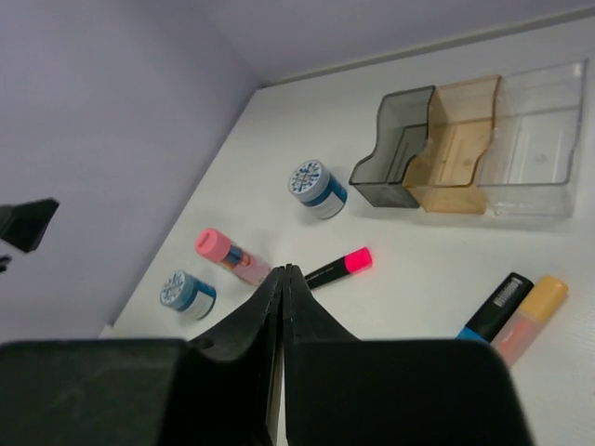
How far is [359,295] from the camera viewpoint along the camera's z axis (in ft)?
1.519

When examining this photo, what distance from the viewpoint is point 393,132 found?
0.560 metres

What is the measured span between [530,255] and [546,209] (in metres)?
0.050

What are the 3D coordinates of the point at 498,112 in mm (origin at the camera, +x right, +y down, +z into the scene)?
(228, -129, 417)

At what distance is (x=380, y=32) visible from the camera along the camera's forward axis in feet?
2.276

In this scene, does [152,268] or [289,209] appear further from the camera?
[152,268]

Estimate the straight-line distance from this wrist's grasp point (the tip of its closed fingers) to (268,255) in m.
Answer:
0.463

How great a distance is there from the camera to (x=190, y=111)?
2.941 feet

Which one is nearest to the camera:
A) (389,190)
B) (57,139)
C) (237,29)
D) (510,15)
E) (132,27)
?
(389,190)

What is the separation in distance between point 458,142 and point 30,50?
2.501 feet

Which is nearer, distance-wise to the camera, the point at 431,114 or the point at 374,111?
the point at 431,114

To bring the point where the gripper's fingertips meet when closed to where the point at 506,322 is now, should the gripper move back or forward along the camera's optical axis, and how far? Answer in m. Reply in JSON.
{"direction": "forward", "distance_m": 0.193}

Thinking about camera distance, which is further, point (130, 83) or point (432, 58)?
point (130, 83)

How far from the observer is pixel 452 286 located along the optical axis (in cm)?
39.7

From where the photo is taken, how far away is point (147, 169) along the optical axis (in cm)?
84.6

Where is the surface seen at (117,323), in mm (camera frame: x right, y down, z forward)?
(-397, 214, 796)

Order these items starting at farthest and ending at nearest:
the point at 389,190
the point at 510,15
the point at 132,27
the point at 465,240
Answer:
the point at 132,27, the point at 510,15, the point at 389,190, the point at 465,240

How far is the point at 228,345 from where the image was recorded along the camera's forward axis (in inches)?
2.86

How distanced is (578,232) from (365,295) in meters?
0.229

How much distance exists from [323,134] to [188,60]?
42.4 cm

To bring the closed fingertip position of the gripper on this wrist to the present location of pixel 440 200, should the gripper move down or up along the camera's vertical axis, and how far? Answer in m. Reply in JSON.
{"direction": "up", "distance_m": 0.049}

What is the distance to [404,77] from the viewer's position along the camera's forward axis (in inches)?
24.89

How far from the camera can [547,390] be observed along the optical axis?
30.4 centimetres

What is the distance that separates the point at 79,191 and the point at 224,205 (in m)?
0.302

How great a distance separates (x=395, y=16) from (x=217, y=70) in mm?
473

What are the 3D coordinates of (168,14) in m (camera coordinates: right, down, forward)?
(-0.297, -0.481, 0.827)

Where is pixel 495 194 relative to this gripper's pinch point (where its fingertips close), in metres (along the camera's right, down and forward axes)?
(0.211, -0.052, 0.232)
